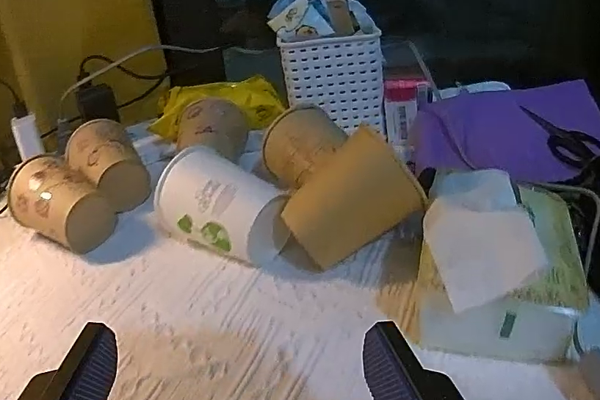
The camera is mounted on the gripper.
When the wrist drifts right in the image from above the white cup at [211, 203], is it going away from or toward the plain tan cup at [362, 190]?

toward

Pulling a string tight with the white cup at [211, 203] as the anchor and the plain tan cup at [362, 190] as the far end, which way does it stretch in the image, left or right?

right

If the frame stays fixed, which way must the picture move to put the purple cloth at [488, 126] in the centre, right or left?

left

